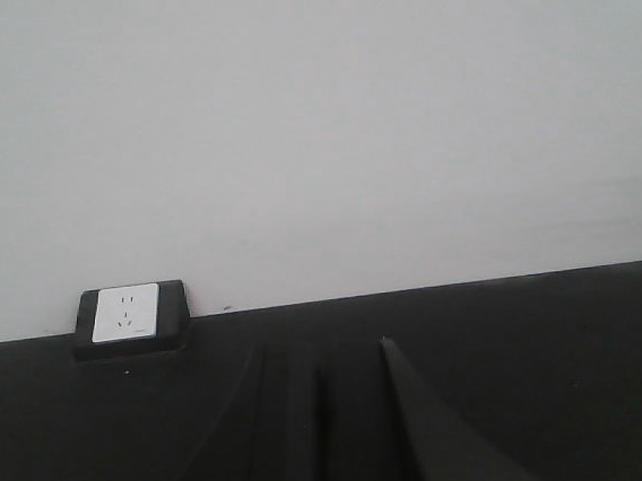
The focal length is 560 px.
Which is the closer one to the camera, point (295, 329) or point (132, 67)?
point (132, 67)

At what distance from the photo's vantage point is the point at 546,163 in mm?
802

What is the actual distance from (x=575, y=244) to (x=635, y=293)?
112mm

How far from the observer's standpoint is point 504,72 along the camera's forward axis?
753mm

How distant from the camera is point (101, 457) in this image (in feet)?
1.942

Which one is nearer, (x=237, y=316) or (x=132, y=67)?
(x=132, y=67)

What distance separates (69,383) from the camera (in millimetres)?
722

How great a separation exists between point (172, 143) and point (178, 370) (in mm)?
302

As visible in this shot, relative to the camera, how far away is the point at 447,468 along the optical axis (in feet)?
0.245

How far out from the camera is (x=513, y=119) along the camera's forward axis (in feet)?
2.545

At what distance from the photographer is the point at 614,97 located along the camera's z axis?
0.773 metres

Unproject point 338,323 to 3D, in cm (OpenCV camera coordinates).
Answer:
(2.5, 11.7, 78.6)

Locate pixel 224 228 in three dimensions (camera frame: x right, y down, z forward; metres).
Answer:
(-0.140, -0.017, 0.804)

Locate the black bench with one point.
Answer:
[548, 321]

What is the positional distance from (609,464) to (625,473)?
14mm

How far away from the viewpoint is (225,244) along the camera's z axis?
81.3 cm

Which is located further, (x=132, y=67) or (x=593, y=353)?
(x=132, y=67)

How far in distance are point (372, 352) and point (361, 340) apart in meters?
0.629
